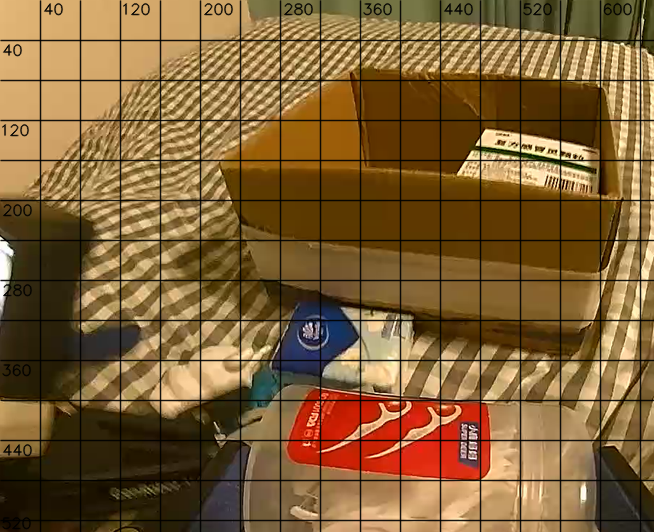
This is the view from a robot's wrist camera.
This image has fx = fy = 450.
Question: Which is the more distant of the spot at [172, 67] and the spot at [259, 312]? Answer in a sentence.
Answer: In terms of distance to the camera, between the spot at [172, 67] and the spot at [259, 312] the larger belongs to the spot at [172, 67].

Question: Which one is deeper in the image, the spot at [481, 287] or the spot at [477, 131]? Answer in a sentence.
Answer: Comparing the spot at [477, 131] with the spot at [481, 287], the object at greater depth is the spot at [477, 131].

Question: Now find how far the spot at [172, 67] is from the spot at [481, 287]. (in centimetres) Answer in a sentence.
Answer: The Euclidean distance from the spot at [481, 287] to the spot at [172, 67] measures 64.6 cm.

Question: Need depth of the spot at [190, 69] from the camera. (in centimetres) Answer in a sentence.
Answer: The depth of the spot at [190, 69] is 64.2 cm.

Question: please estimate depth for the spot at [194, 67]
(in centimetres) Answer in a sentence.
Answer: From where the picture was taken, the spot at [194, 67] is about 64.4 cm away.

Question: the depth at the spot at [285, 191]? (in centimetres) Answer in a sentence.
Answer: The z-distance from the camera to the spot at [285, 191] is 24.3 cm.

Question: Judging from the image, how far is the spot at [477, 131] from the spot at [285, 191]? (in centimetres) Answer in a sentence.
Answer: From the spot at [477, 131] to the spot at [285, 191] it is 19.7 cm.

